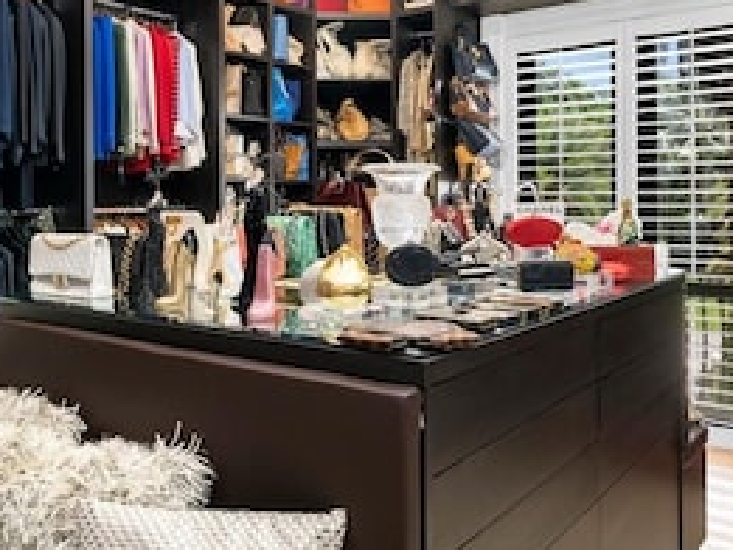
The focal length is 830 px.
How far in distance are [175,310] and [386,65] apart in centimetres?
345

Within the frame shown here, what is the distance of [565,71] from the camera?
4709mm

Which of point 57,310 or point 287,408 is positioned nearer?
point 287,408

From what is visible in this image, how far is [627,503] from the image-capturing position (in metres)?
2.15

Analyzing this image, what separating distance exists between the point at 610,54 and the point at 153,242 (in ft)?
11.5

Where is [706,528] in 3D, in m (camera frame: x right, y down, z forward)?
(1.26, 0.94, 3.27)

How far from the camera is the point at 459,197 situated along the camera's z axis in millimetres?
2889

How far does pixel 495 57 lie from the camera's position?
492cm

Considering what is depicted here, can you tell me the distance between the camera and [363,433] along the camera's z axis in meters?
1.23

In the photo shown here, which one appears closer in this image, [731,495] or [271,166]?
[731,495]

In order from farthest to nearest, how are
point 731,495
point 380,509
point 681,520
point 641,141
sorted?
point 641,141 → point 731,495 → point 681,520 → point 380,509

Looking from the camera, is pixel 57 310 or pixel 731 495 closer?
pixel 57 310

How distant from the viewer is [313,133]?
189 inches

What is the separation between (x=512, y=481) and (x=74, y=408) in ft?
2.80

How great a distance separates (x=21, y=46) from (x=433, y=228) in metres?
1.94

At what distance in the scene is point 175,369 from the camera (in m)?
1.47

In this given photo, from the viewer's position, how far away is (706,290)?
4.38 meters

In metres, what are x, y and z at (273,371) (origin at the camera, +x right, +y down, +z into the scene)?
(-0.15, 0.15, 1.34)

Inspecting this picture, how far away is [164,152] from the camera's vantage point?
12.5 ft

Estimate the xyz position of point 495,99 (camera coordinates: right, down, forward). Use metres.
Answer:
(0.75, -1.05, 4.90)

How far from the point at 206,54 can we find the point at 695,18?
251 centimetres

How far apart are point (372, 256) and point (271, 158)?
5.84 feet

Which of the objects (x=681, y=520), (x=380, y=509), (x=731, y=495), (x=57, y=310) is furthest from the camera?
(x=731, y=495)
